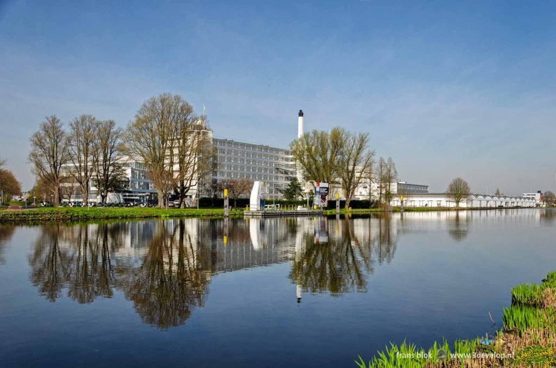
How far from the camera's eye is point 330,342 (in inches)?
292

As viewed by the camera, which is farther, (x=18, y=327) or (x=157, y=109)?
(x=157, y=109)

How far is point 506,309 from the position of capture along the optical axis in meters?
7.80

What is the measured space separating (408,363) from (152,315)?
19.2 feet

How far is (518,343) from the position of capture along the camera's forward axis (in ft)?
19.8

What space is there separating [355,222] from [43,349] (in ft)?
141

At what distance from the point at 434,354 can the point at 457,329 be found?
309 cm

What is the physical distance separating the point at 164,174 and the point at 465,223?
38.7m

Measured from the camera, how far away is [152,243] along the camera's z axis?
23.0 metres

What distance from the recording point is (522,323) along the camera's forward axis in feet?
23.5

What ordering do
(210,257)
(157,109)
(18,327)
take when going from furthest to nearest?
(157,109)
(210,257)
(18,327)

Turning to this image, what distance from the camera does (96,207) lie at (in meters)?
72.2

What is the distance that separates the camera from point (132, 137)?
59062mm

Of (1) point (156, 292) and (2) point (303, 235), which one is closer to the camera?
(1) point (156, 292)

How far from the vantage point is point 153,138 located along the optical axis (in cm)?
5875

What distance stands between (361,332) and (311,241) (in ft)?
56.8

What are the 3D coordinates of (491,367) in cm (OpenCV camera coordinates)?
(273, 235, 537)

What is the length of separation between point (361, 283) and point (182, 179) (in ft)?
169

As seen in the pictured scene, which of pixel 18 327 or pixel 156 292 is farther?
pixel 156 292

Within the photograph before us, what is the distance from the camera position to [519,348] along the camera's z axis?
582cm

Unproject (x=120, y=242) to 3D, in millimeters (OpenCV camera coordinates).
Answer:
(-8643, 3239, 23078)

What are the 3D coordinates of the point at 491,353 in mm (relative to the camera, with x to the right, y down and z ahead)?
(2921, 2312, 5738)

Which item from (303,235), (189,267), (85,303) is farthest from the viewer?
(303,235)
